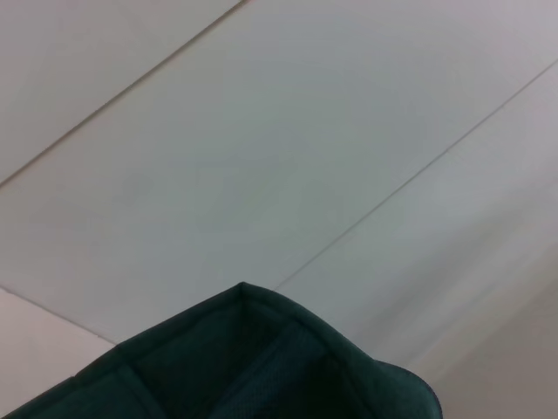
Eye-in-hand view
Distance from camera to point column 452, row 380 minus distance to point column 293, row 223: what is it in centimetres? Round it.
It's 100 centimetres deeper.
How far is it from point column 293, row 223 over to point column 373, row 140 in centimetres? Round it.
roughly 13 centimetres
Distance from camera to point column 405, row 60: does it exceed 30 centimetres?
Yes
